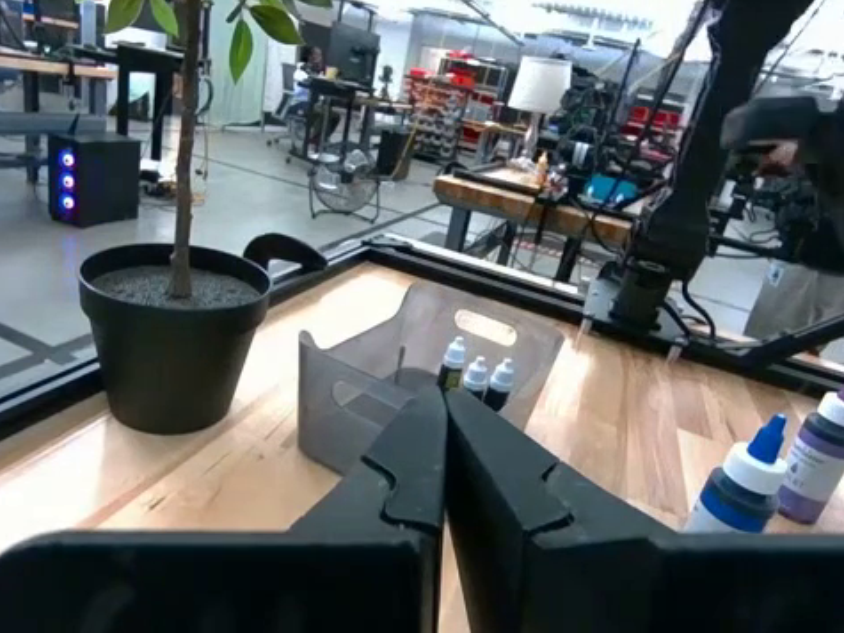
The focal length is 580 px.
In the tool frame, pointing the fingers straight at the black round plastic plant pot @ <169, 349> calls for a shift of 14.7 centimetres to the left and 7.8 centimetres down.
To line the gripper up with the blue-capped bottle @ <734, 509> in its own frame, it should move 17.0 centimetres to the right and 14.4 centimetres down.
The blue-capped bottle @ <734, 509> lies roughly 27.3 centimetres from the fingertips.
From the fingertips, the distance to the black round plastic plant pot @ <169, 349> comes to 27.4 centimetres.
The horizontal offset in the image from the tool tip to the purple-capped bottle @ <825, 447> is 29.5 centimetres to the right.
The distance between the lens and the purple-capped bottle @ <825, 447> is 40.7 centimetres.
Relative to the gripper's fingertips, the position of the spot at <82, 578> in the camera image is lower.
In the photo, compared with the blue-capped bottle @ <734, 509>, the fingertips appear higher.
